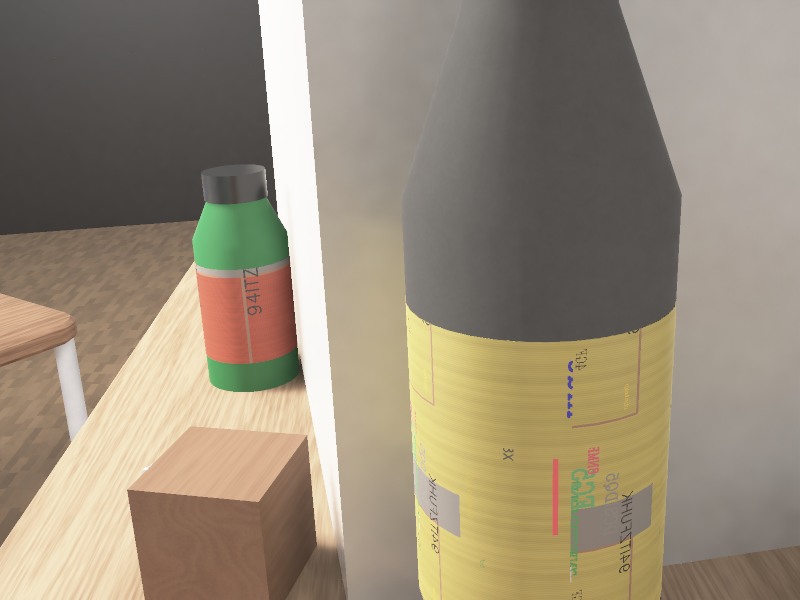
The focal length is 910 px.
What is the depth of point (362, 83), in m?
0.23
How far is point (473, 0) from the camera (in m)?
0.18
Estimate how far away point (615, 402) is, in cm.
18.5
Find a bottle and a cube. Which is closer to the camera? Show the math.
Bottle: pixel (244, 283), depth ≈ 42.7 cm
Cube: pixel (224, 516), depth ≈ 27.0 cm
Compare the depths: 27.0 < 42.7
Closer: cube
